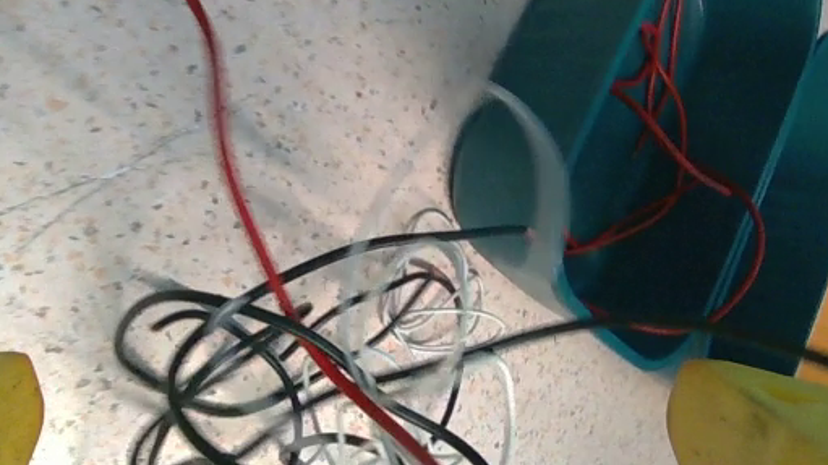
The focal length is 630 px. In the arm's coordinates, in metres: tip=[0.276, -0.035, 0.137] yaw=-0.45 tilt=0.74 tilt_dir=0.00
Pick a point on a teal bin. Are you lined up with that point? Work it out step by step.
Teal bin: pixel (762, 10)
Spot straight below the gripper: (89, 215)
Gap right in the image ≈ 0.366 m
Gap up in the image ≈ 0.072 m
Image right, in the arm's axes = (cos(yaw), sin(yaw)) = (cos(-0.45), sin(-0.45)) = (0.900, -0.435)
Image up, in the arm's axes = (-sin(yaw), cos(yaw)) = (0.435, 0.900)
Move = gap right * image right + gap up * image up = 0.366 * (0.900, -0.435) + 0.072 * (0.435, 0.900) = (0.361, -0.094) m
Goal = tip + move = (0.276, -0.035) + (0.361, -0.094) = (0.637, -0.129) m
Distance to move = sqrt(0.361^2 + (-0.094)^2) = 0.373 m
Lined up (within 0.02 m)? 0.373 >= 0.02, so no
